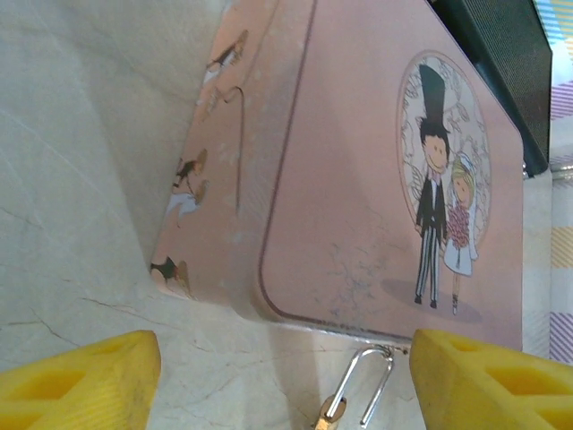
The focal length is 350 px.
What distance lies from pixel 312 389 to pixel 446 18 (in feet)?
0.96

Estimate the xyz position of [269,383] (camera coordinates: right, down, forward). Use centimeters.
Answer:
(-0.7, 9.8, 20.5)

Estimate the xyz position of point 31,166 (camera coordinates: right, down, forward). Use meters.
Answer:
(-0.099, -0.020, 0.137)

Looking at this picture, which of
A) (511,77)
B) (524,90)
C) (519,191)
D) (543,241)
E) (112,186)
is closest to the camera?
(112,186)

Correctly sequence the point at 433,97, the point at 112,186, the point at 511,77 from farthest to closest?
the point at 511,77, the point at 433,97, the point at 112,186

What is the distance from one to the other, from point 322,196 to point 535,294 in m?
0.62

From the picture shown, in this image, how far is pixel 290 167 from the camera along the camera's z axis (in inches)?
4.41

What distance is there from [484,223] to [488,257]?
0.84 inches

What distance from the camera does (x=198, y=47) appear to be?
19.1 centimetres

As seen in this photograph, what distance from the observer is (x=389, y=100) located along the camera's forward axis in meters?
0.15

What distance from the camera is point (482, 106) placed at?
0.23 metres

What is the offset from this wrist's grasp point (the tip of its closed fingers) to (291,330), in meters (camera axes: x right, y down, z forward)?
(0.005, 0.036, 0.126)

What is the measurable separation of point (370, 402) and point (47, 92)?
280 mm

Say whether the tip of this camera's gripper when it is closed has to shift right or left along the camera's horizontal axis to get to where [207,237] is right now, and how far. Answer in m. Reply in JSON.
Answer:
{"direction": "left", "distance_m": 0.028}

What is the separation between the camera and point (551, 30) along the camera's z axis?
478mm

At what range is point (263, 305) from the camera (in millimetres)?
103

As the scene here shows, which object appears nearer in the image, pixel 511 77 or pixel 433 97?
pixel 433 97

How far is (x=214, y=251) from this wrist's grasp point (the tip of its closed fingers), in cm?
4.4

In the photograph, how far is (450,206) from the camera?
0.19 metres

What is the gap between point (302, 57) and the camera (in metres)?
0.12

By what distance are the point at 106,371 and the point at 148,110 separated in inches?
5.26

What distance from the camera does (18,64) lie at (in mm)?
137

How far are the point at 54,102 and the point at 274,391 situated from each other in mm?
186

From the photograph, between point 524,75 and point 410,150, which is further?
point 524,75

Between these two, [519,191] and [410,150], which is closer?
[410,150]

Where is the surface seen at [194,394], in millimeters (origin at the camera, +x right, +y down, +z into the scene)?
(-43, 89, 174)

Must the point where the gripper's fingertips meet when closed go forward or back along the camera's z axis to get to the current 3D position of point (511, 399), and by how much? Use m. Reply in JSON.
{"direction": "back", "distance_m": 0.034}
